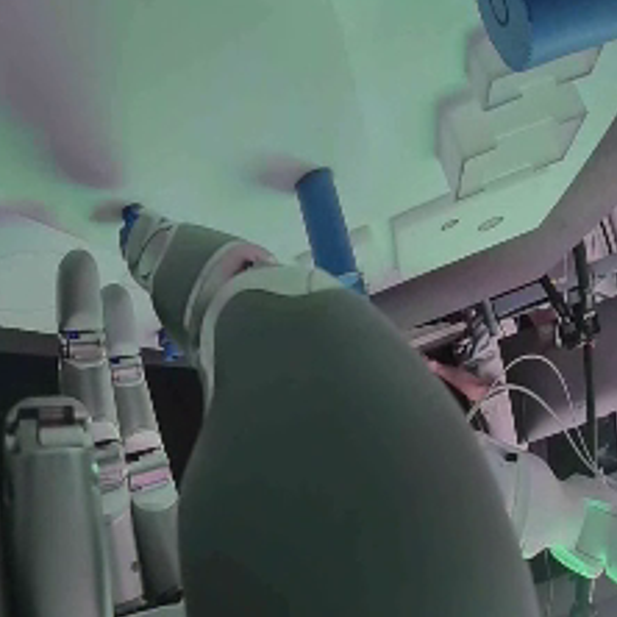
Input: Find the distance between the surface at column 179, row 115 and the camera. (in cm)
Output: Its depth is about 11 centimeters.
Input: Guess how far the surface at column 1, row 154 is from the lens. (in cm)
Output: The camera is 8 centimeters from the surface at column 1, row 154.
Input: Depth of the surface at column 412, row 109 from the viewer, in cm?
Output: Roughly 16 centimeters.
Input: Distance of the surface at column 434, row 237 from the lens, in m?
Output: The surface at column 434, row 237 sits about 0.28 meters away.
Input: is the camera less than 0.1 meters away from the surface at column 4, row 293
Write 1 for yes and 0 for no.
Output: 0
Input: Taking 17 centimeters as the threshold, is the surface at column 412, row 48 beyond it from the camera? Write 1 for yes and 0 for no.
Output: 0
